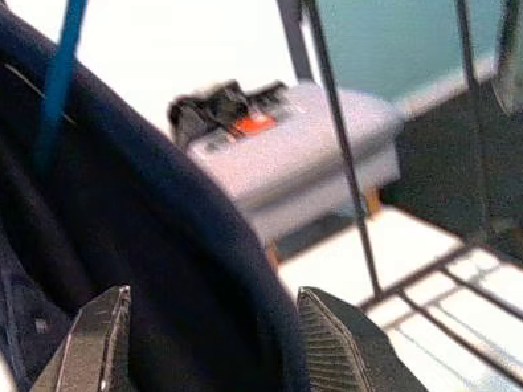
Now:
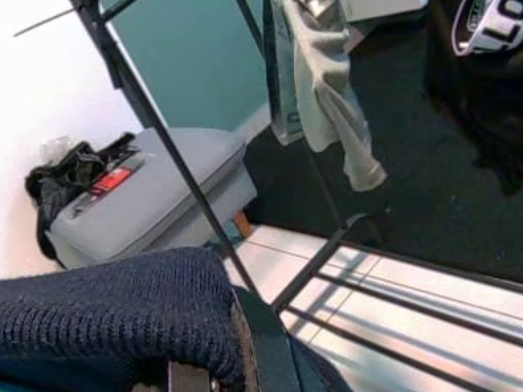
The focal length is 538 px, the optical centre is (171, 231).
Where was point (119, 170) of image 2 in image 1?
[263, 116]
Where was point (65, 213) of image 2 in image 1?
[199, 147]
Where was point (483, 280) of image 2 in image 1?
out of view
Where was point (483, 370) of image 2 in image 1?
out of view
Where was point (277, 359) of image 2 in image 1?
on the gripper
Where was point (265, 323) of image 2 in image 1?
on the gripper
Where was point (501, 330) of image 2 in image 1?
out of view
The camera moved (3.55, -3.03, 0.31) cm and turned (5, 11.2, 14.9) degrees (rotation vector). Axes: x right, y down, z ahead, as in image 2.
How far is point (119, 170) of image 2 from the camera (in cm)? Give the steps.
Match in image 1: (263, 116)
Lens distortion: small
Without the rotation = (263, 116) rotated by (-5, -11.2, -14.9) degrees = (132, 159)
Disparity in x = 132 - 119 = 13 px
Pixels from centre = 132 - 171 = -39 px
Depth = (focal length · move right - pixels from centre · move ahead) / disparity = (538 · 3.55 - (-39) · 0.31) / 13 = (1909.9 - (-12.09)) / 13 = 1921.99 / 13 = 147.8 cm
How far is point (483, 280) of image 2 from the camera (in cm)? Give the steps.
Match in image 1: out of view, so can't triangulate
Depth ≈ 101.8 cm
